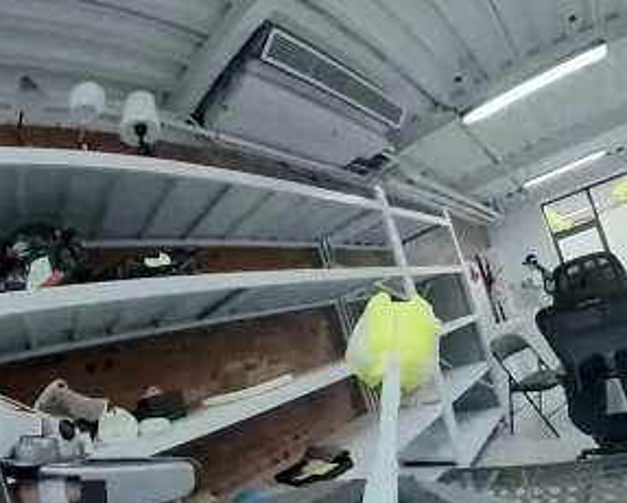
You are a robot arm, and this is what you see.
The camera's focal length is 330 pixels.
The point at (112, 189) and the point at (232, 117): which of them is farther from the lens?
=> point at (232, 117)
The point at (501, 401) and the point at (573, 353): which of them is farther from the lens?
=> point at (501, 401)
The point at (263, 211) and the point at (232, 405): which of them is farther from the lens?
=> point at (263, 211)
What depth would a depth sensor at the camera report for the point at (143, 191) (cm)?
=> 124
